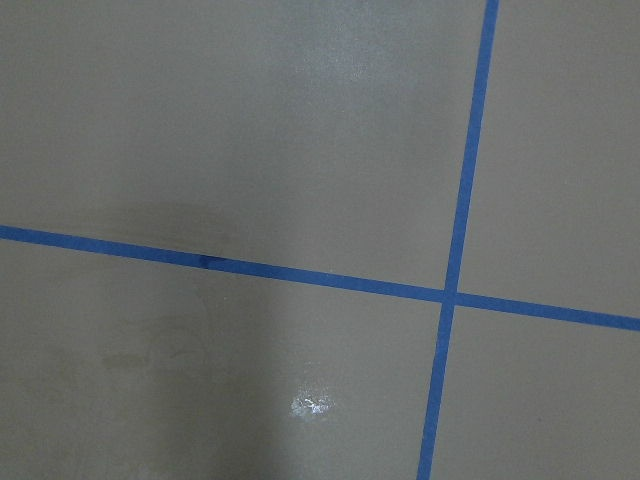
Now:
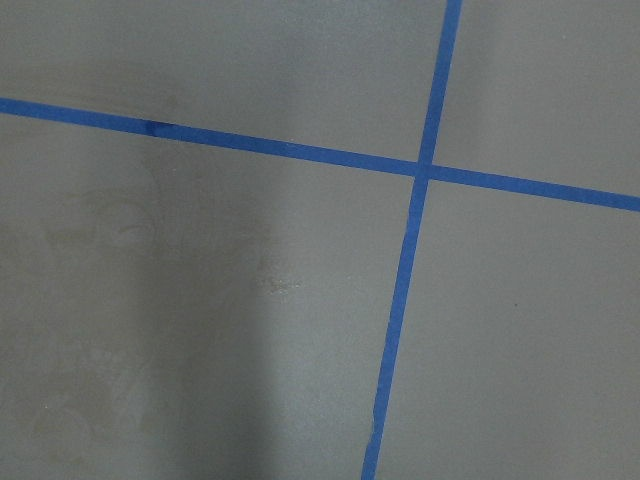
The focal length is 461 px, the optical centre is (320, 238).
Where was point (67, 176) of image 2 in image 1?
[126, 305]
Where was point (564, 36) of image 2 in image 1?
[567, 180]
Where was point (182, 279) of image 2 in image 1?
[228, 400]
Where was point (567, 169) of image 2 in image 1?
[577, 294]
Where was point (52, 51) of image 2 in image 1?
[119, 195]
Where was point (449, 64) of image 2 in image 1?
[469, 205]
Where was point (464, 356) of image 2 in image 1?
[493, 470]
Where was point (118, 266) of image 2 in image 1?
[169, 388]
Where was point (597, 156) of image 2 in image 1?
[603, 283]
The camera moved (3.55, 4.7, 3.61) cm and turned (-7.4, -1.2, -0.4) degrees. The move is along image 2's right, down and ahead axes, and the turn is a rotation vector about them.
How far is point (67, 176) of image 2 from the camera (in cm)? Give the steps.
In image 1: (126, 305)
Lens distortion: small
Without the rotation = (126, 305) rotated by (7.4, 1.2, 0.4) degrees = (139, 243)
Disparity in x = 139 - 67 = 72 px
Pixels from centre = 139 - 320 = -181 px
Depth = (focal length * move right - pixels from centre * move ahead) / disparity = (461 * 3.55 - (-181) * 3.61) / 72 = (1636.55 - (-653.41)) / 72 = 2289.96 / 72 = 31.8 cm
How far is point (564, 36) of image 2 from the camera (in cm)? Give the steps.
In image 1: (567, 180)
Lens distortion: small
Without the rotation = (567, 180) rotated by (7.4, 1.2, 0.4) degrees = (587, 119)
Disparity in y = 119 - 36 = 83 px
Pixels from centre = 119 - 238 = -119 px
Depth = (focal length * move down - pixels from centre * move ahead) / disparity = (461 * 4.7 - (-119) * 3.61) / 83 = (2166.7 - (-429.59)) / 83 = 2596.29 / 83 = 31.3 cm
